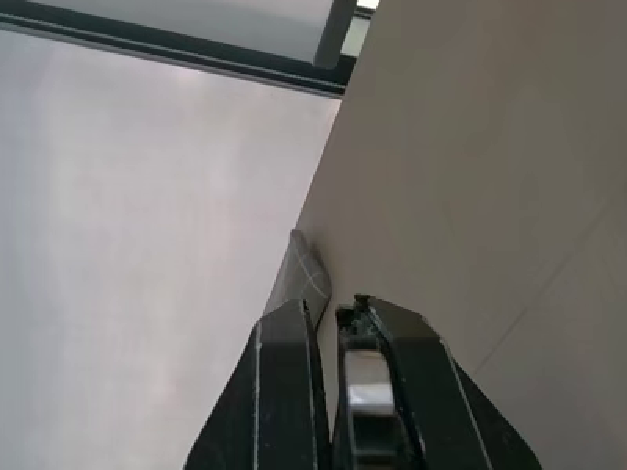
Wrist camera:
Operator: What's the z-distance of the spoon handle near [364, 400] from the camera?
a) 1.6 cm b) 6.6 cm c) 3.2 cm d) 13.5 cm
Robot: b
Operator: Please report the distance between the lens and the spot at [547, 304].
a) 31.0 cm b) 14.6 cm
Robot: a
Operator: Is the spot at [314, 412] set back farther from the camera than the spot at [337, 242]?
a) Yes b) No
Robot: b
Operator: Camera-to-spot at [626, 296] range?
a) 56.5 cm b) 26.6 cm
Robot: b
